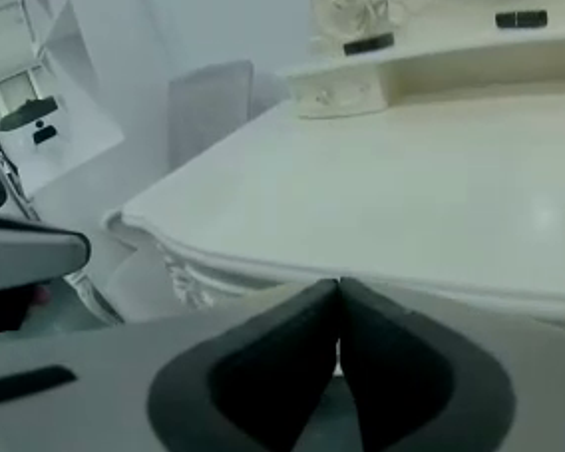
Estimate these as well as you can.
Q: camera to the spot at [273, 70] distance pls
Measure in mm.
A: 648 mm
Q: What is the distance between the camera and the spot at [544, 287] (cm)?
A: 13.2 cm
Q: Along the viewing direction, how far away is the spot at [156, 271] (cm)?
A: 92.8 cm
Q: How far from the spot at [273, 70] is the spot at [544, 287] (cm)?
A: 67.6 cm
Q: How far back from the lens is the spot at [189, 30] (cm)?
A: 75.4 cm
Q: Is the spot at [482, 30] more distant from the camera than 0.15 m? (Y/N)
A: Y
